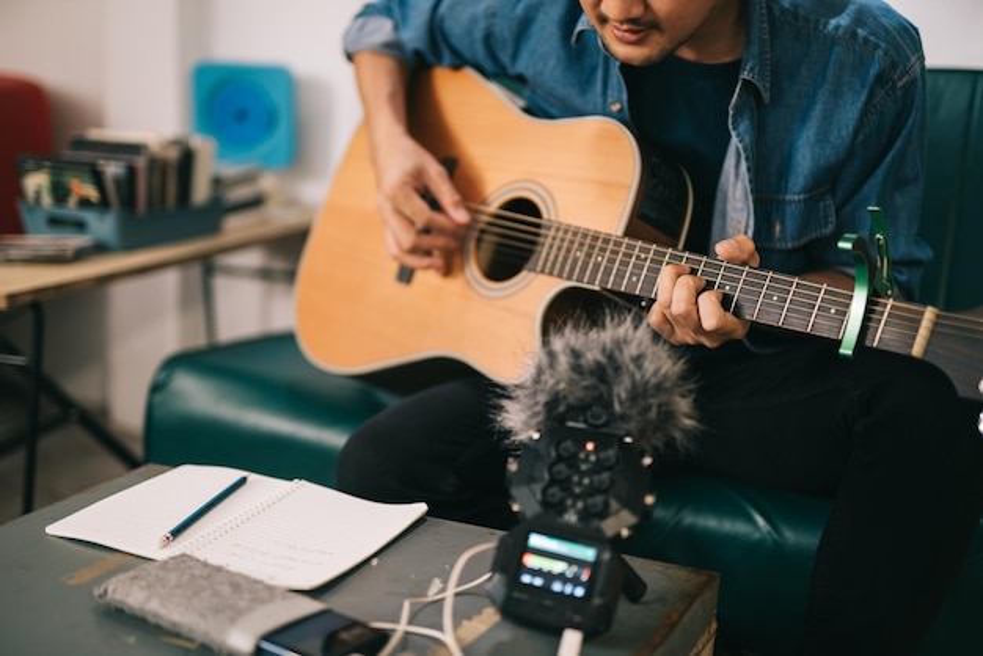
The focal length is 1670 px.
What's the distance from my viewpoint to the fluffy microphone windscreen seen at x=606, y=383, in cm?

around 101 centimetres

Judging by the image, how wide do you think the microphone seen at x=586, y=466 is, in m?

around 0.08 metres

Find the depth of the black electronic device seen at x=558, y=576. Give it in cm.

around 99 centimetres

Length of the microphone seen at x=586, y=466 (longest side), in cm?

around 19 centimetres

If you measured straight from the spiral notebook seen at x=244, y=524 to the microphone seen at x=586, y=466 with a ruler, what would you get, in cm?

around 27 centimetres

